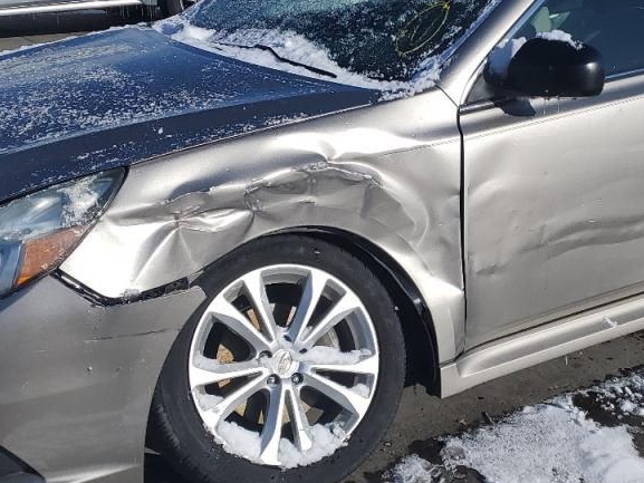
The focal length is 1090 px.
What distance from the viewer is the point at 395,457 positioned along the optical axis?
3.30 metres

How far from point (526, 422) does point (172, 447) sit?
1197 millimetres

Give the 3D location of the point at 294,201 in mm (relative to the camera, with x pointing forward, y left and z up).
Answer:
(2822, 69, 104)

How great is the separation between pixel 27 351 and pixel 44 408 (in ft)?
0.49

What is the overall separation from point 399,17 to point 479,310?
0.95m

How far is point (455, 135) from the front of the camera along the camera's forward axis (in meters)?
3.01

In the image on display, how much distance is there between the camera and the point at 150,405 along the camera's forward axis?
9.08 feet

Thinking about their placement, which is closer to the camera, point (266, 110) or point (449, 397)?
point (266, 110)

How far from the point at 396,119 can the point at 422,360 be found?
73 centimetres

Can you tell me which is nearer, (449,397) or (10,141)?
(10,141)

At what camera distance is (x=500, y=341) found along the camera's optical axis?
3.23m

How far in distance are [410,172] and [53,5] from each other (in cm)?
745

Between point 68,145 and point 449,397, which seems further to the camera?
point 449,397

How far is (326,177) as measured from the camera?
286cm

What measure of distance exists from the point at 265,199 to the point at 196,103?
1.34 feet

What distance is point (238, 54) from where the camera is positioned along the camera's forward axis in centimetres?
352

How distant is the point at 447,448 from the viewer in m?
3.33

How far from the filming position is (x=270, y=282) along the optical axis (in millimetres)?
2887

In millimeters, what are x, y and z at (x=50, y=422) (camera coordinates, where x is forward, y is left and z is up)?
(2673, 625, -419)

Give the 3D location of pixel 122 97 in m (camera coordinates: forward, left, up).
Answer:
(3.14, 0.55, 0.41)

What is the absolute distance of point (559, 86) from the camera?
2.96m
